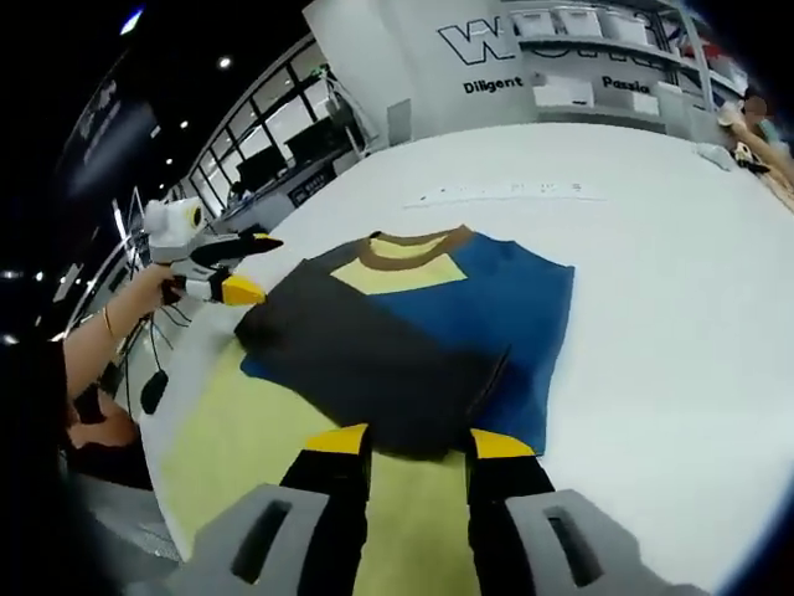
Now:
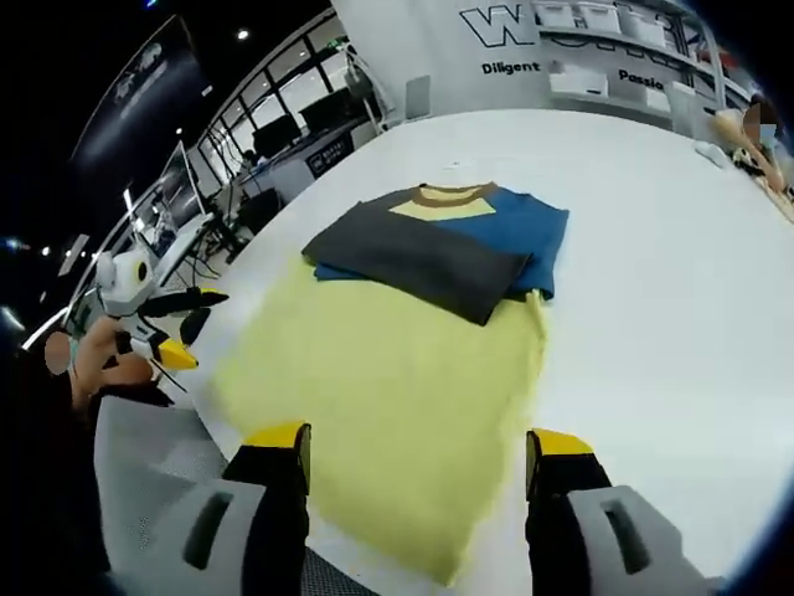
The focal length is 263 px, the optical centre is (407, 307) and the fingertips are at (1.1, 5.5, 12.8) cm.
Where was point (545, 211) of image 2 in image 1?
[538, 269]
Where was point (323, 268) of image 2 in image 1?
[249, 361]
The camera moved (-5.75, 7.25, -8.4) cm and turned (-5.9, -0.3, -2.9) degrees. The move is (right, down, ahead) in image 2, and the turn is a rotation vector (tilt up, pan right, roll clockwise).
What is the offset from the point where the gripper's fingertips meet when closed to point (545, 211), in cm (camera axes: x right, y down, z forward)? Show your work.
Same point in image 1: (538, 269)
Lens distortion: too large to triangulate
Depth: about 26.4 cm
Right of the camera: about 16.2 cm
Down from the camera: about -11.3 cm
From the fingertips = (right, down, depth) - fingertips = (16.2, -11.3, 26.4) - (1.1, 5.5, 12.8) = (15.1, -16.8, 13.6) cm
Between the fingers? no
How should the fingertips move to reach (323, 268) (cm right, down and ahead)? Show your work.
Same point in image 1: (249, 361)
Lens distortion: too large to triangulate
Depth: about 33.1 cm
Right of the camera: about -11.2 cm
Down from the camera: about -5.1 cm
From the fingertips = (right, down, depth) - fingertips = (-11.2, -5.1, 33.1) - (1.1, 5.5, 12.8) = (-12.3, -10.6, 20.3) cm
Between the fingers? no
